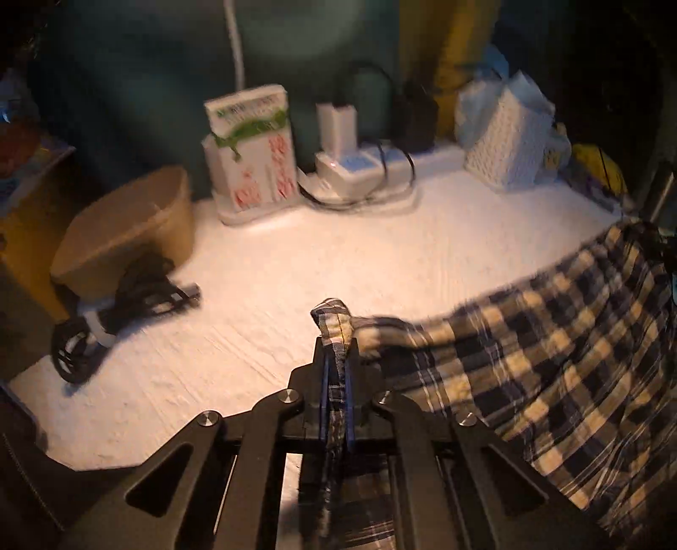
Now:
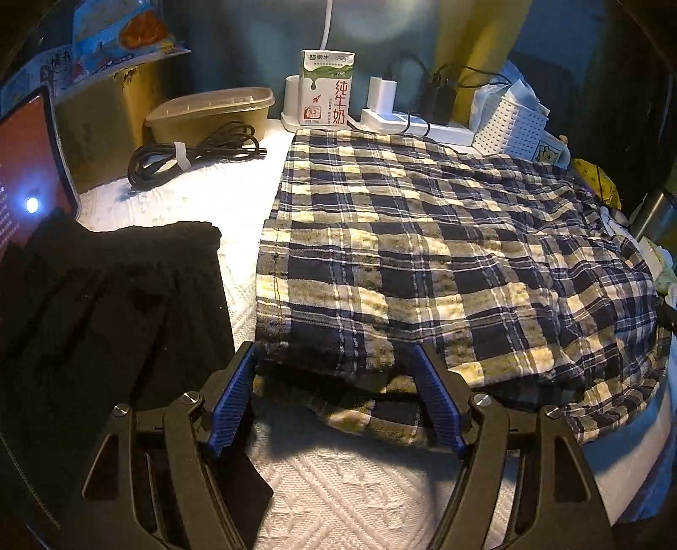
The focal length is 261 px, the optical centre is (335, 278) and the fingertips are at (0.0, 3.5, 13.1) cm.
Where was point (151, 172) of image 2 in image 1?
[78, 354]
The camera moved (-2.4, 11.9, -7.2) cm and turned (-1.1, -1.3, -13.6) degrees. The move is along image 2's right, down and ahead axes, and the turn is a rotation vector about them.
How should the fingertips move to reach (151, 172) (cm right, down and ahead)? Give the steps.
Same point in image 1: (78, 354)
Lens distortion: too large to triangulate
Depth ≈ 20.3 cm
Right of the camera ≈ -19.0 cm
Down from the camera ≈ -11.0 cm
Offset = (right, down, depth) - fingertips = (-19.0, -11.0, 20.3) - (0.0, 3.5, 13.1) = (-19.0, -14.5, 7.2) cm
Between the fingers? no
